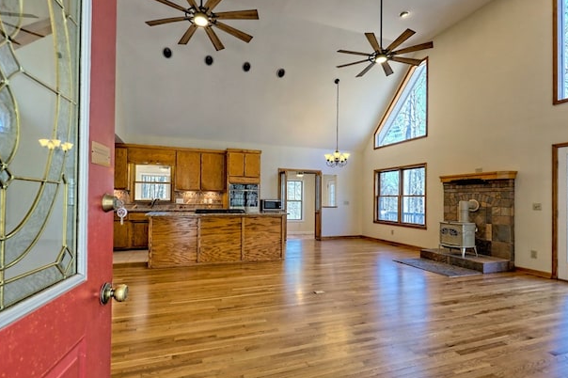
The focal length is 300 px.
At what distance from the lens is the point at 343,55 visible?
686 cm

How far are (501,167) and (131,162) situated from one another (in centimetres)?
804

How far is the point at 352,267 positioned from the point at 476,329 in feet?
8.78

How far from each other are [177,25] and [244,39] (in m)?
2.01

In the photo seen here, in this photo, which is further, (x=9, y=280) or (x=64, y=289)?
(x=64, y=289)

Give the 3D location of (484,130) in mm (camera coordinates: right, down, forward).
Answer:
(3957, -1158, 5879)

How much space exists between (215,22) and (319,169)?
6002 millimetres

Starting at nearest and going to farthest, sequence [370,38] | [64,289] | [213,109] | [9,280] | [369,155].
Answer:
[9,280] → [64,289] → [370,38] → [213,109] → [369,155]

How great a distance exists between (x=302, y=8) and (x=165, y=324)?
18.3ft

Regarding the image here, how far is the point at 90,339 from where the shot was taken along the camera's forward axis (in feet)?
3.00

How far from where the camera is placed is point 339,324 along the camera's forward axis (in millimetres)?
2986

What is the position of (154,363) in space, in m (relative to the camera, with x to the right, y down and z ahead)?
(-0.99, 1.34, 2.30)

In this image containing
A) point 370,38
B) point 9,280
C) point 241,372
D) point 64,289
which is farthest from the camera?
point 370,38

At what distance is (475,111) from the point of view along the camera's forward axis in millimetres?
6054

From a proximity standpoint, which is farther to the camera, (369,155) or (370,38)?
(369,155)

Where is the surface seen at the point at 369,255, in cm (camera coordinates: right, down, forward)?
(191, 149, 670)

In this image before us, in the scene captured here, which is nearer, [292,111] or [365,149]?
[292,111]

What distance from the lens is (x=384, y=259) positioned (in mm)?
6205

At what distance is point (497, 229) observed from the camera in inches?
220

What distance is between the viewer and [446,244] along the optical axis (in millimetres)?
5911

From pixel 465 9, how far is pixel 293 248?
6.26 m

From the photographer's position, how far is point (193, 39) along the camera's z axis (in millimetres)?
6029

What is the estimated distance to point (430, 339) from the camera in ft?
8.82
